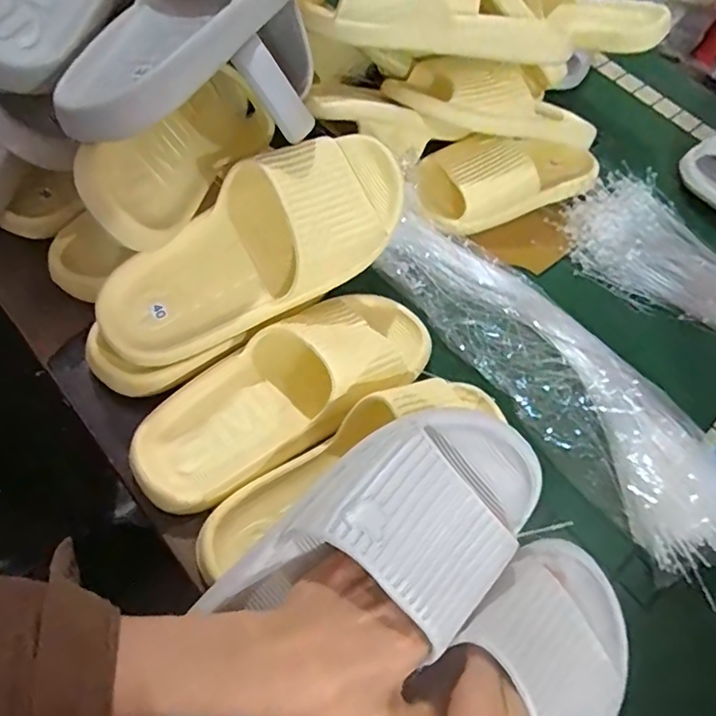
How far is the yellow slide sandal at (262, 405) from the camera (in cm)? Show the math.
Endpoints: (142, 491), (411, 311)
Real size ≈ 24.3 cm
Size in the image = √((411 - 142)² + (491 - 311)²) = 324 px
Focal length ≈ 560 px
Distance from the camera = focal length · real size / size in the image = 560 · 24.3 / 324 = 42.0 cm
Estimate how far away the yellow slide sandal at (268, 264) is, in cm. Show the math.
Endpoints: (96, 321), (400, 169)
Real size ≈ 26.3 cm
Size in the image = √((400 - 96)² + (321 - 169)²) = 340 px
Distance from the camera = focal length · real size / size in the image = 560 · 26.3 / 340 = 43.3 cm
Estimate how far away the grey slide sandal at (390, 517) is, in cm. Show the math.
Endpoints: (191, 613), (537, 458)
Real size ≈ 22.0 cm
Size in the image = √((537 - 191)² + (613 - 458)²) = 379 px
Distance from the camera = focal length · real size / size in the image = 560 · 22.0 / 379 = 32.5 cm
